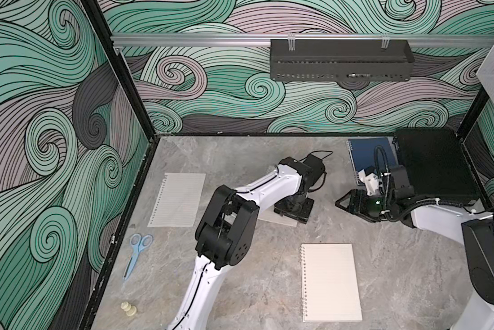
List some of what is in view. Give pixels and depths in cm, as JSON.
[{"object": "blue handled scissors", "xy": [139, 242], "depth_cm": 94.4}, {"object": "small yellow-green object", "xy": [130, 310], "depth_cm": 80.6}, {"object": "blue cover notebook", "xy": [369, 152], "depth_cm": 117.9}, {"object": "near open spiral notebook", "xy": [329, 292], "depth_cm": 85.1}, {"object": "black hard case", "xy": [464, 183], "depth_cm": 56.8}]
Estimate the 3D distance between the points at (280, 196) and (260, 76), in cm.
54.0
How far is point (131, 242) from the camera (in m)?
0.94
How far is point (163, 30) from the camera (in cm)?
97.0
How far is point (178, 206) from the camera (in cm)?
101.9
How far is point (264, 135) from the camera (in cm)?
126.8
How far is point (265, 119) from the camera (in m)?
1.22
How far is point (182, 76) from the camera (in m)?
1.10
